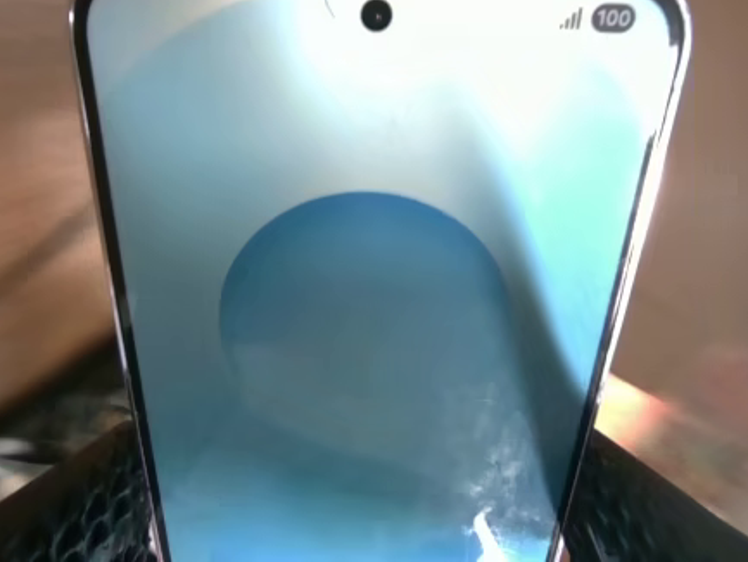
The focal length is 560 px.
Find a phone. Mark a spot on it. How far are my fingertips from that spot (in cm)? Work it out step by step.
Where the fingertips would meet: at (354, 450), depth ≈ 9.5 cm
Phone: at (380, 123), depth ≈ 6.7 cm
Ahead = object depth - fingertip depth = 6.7 - 9.5 = -2.8 cm
Right of the fingertips ≈ 0.3 cm
Down from the fingertips ≈ -4.9 cm
Straight-line distance = √(ahead² + right² + down²) = √((-2.8)² + 0.3² + (-4.9)²) = 5.7 cm
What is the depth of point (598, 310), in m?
0.076
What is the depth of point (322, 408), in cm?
8.3
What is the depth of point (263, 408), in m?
0.083
